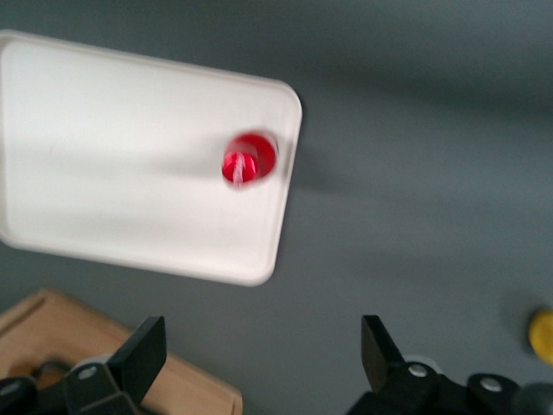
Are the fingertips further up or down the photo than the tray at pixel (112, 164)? Down
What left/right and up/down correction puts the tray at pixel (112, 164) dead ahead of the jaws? Left: 21.1 cm; up: 7.3 cm
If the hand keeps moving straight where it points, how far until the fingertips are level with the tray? 28.8 cm
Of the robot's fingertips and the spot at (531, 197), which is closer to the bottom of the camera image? The robot's fingertips
